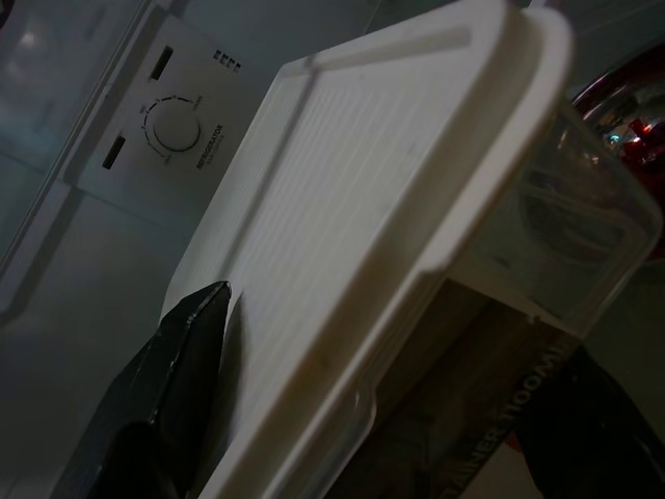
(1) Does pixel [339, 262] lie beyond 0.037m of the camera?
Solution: yes
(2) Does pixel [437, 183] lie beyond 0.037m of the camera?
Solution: yes
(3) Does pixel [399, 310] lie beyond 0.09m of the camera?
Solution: no
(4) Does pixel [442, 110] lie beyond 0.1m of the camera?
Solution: no
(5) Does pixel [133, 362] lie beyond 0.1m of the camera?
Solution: no
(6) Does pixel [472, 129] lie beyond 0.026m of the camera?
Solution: yes
